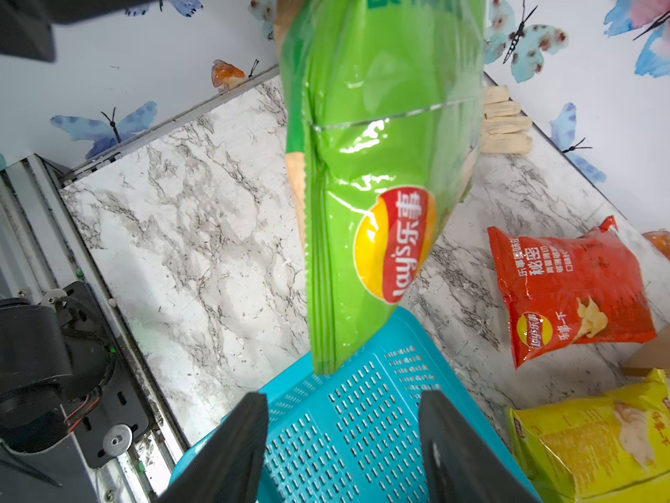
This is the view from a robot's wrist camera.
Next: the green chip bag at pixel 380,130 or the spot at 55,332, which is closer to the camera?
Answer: green chip bag at pixel 380,130
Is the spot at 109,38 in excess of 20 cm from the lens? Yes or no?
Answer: Yes
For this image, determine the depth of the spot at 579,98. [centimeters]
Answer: 45.9
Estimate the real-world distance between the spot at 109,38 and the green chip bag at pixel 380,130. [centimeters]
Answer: 49.6
